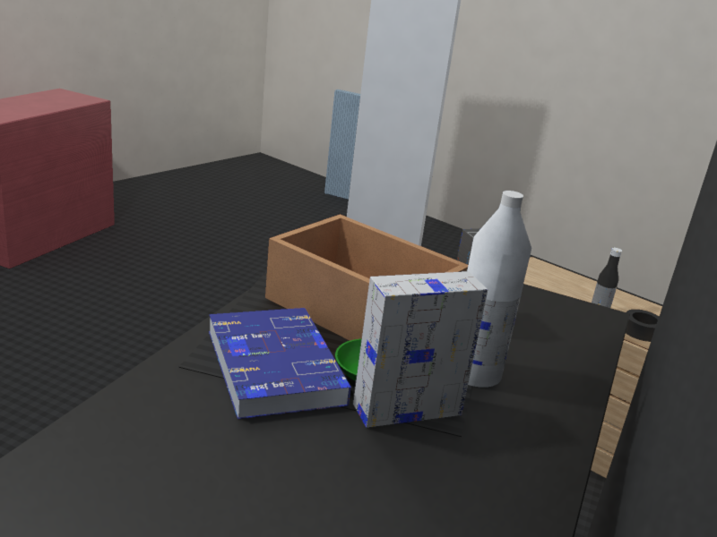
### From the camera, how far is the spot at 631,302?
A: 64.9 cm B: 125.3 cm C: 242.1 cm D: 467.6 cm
C

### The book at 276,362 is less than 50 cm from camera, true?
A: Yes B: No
B

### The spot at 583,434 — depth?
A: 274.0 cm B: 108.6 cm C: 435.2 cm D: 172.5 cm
B

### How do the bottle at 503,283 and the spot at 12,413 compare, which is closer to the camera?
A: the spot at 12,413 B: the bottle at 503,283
B

